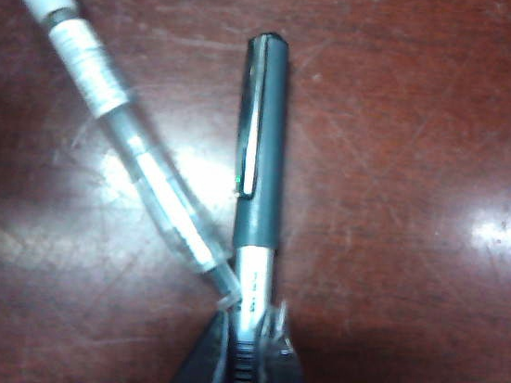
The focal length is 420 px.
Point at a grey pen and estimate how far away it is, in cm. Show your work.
Pixel: (261, 142)
Edge pixels: (236, 206), (280, 208)
Apparent size = √((280 − 236)² + (208 − 206)²) = 44 px
Actual size ≈ 1.1 cm
Distance = focal length × actual size ÷ apparent size = 420 × 1.1 ÷ 44 = 10.5 cm
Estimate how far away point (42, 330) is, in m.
0.102
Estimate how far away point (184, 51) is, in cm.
12.4
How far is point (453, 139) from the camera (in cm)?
12.5
